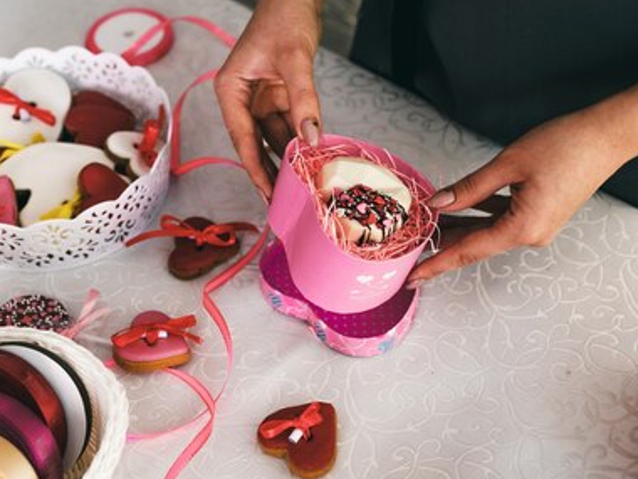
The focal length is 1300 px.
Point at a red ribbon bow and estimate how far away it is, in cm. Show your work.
Location: (197, 234)
Opposite edges: (128, 241), (256, 231)
Span in pixels = sqrt((256 - 128)^2 + (241 - 231)^2) = 128 px
Actual span ≈ 10.1 cm
Distance from the camera = focal length * actual span / span in pixels = 1300 * 10.1 / 128 = 102.6 cm
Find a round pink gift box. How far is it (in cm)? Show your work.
Location: (319, 249)
Opposite edges: (294, 140), (363, 311)
Span in pixels = sqrt((363 - 294)^2 + (311 - 140)^2) = 184 px
Actual span ≈ 13.1 cm
Distance from the camera = focal length * actual span / span in pixels = 1300 * 13.1 / 184 = 92.6 cm
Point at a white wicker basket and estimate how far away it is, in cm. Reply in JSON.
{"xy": [46, 232], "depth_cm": 96.9}
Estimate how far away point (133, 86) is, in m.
1.109
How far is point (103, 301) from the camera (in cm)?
100.3
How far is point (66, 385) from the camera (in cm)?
85.9
